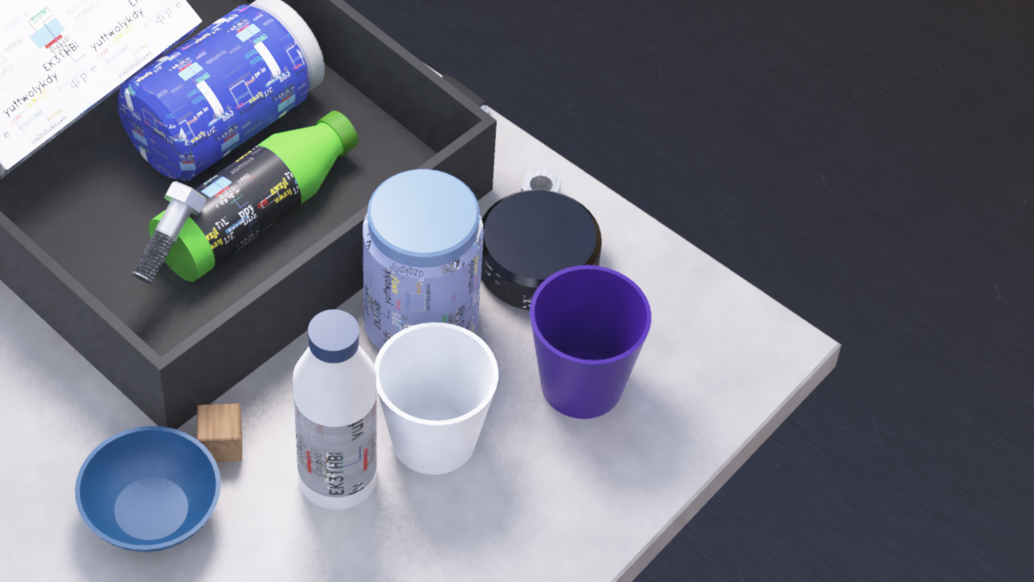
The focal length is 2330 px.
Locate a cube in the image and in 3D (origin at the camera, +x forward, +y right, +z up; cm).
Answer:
[220,431], at (149.1, -18.9, -9.0)

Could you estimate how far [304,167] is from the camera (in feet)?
5.25

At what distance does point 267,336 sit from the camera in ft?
5.05

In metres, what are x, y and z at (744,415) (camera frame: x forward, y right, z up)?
(1.551, 0.151, -0.082)

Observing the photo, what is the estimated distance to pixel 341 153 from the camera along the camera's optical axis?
164.1 centimetres

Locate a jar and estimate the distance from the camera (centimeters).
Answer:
(421, 255), 146.6 centimeters

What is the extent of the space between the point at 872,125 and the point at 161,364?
1667 millimetres

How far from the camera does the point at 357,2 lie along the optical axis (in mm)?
3049

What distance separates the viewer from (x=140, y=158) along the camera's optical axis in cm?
165.3

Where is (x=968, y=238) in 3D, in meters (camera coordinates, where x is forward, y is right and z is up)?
(2.863, 0.555, 0.065)

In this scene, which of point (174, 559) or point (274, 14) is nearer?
point (174, 559)

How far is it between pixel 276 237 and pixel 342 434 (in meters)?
0.24

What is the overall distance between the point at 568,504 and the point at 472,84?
152.7 cm

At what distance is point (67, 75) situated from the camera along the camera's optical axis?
1.58 meters

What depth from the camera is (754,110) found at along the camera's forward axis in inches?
116.96

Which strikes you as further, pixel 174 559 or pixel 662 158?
pixel 662 158

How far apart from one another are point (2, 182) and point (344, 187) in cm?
23.9

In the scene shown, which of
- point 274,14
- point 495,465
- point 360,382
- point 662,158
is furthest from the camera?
point 662,158

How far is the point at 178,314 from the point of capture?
5.164ft
